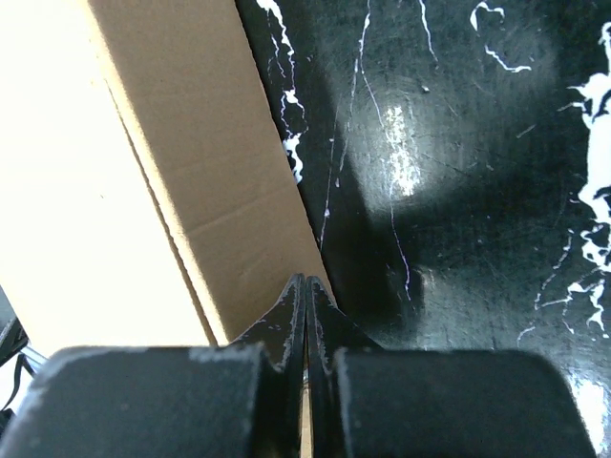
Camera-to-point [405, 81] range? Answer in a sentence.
From the lens, point [405, 81] is about 12.1 centimeters away.
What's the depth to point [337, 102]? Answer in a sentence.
The distance between the lens and point [337, 102] is 13.7 centimeters.
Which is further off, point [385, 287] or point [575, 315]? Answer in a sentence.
Between point [575, 315] and point [385, 287], the one that lies farther from the camera is point [385, 287].
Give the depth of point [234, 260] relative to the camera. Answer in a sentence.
Point [234, 260] sits 13.0 centimeters from the camera.
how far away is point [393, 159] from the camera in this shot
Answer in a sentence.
From the viewpoint of this photo, point [393, 159] is 13.3 centimeters away.
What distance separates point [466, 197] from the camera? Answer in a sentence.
Point [466, 197] appears at a camera distance of 12.4 centimeters.
